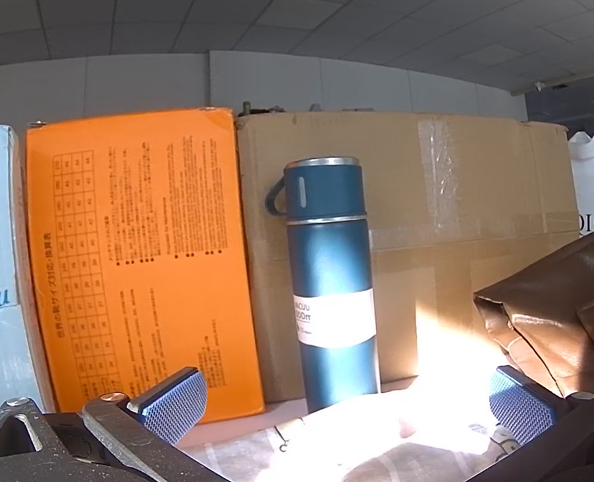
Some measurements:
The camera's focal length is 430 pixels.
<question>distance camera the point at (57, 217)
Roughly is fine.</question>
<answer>approx. 34 cm</answer>
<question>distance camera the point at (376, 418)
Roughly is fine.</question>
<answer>approx. 29 cm</answer>
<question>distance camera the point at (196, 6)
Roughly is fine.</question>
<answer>approx. 297 cm</answer>
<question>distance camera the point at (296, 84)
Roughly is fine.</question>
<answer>approx. 420 cm</answer>
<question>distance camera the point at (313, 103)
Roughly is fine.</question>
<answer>approx. 428 cm</answer>
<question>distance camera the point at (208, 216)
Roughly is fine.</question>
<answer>approx. 37 cm</answer>
